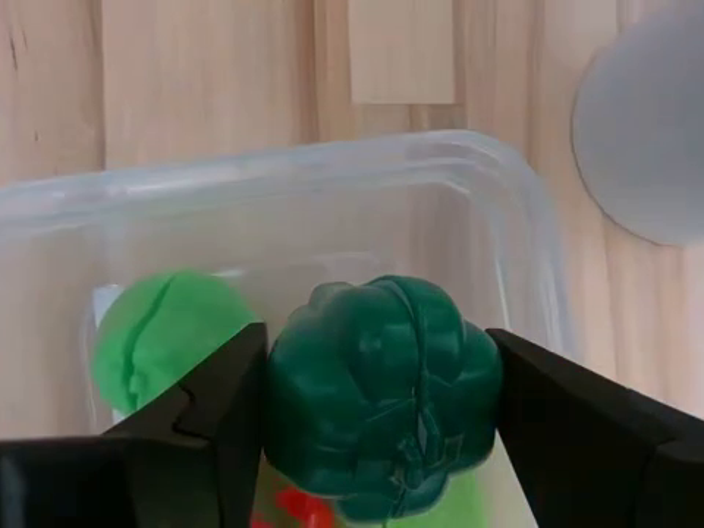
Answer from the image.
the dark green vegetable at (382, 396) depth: 0.078 m.
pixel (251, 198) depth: 0.178 m.
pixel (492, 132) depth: 0.194 m.
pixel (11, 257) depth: 0.165 m.
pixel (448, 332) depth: 0.083 m.
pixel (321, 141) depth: 0.183 m.
